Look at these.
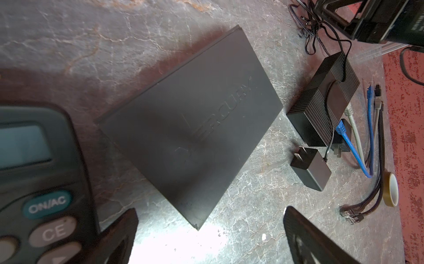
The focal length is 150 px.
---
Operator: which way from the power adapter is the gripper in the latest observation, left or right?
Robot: left
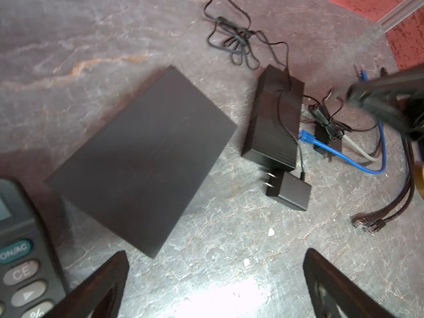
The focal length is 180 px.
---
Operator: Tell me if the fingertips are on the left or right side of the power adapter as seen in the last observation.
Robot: left
